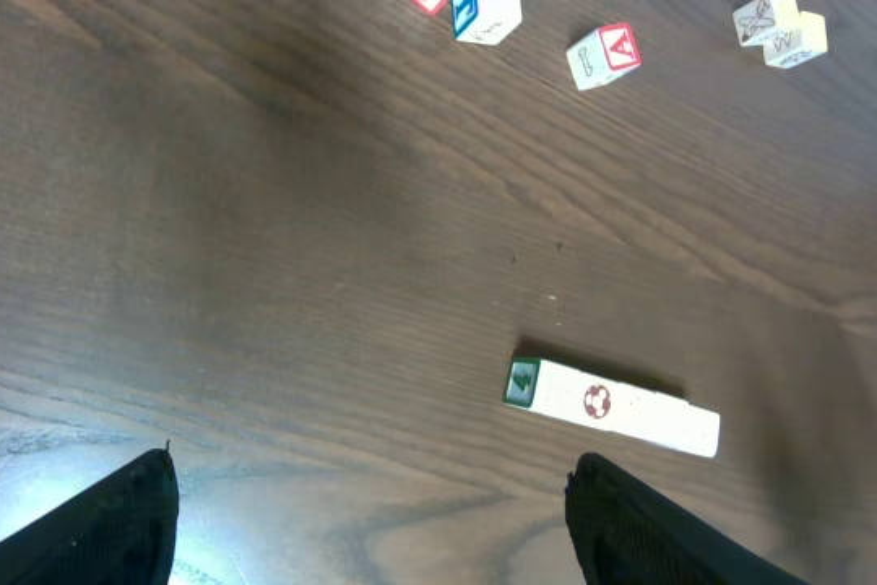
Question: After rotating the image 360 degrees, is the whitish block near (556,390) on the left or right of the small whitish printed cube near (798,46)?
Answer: left

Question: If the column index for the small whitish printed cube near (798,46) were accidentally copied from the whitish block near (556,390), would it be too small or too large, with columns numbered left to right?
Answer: too small

